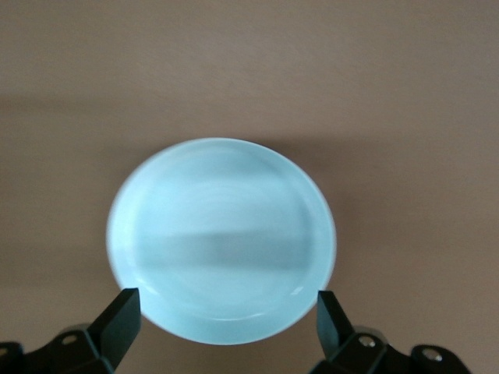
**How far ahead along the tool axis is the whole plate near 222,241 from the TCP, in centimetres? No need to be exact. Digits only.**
10

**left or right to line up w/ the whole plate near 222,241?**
left

